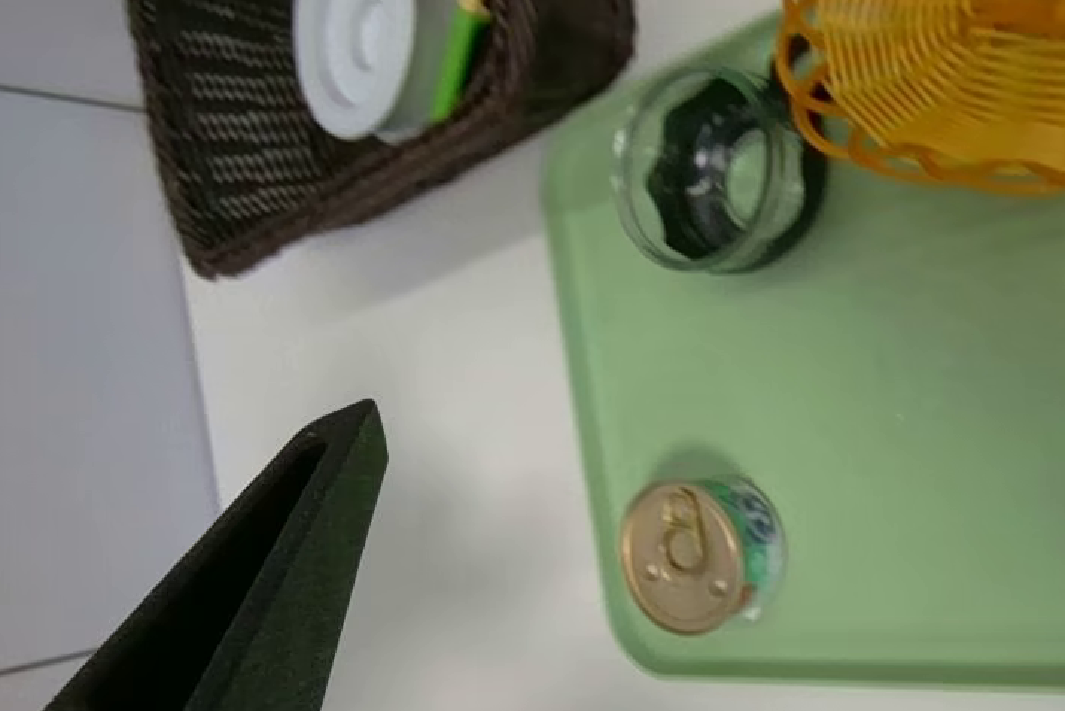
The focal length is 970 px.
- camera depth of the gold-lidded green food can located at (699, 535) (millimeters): 398
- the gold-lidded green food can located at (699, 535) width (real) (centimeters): 7.2
